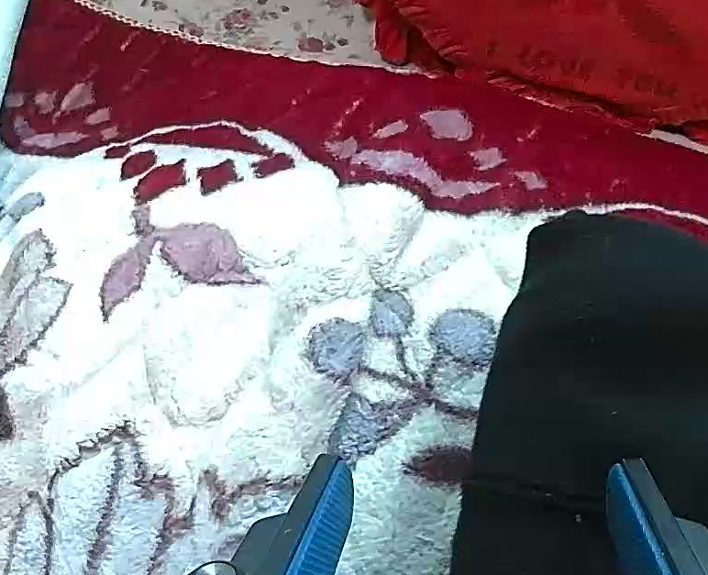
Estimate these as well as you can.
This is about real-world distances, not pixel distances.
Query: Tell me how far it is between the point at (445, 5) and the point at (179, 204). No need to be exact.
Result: 226 millimetres
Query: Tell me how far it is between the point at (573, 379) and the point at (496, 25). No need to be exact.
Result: 295 millimetres
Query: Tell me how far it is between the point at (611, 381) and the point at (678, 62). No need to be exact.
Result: 298 millimetres
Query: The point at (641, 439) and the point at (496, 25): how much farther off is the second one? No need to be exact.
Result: 223 millimetres
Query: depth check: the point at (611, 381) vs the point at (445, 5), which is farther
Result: the point at (445, 5)
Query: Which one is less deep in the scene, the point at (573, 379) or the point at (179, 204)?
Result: the point at (573, 379)
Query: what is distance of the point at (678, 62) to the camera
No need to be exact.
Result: 320 millimetres
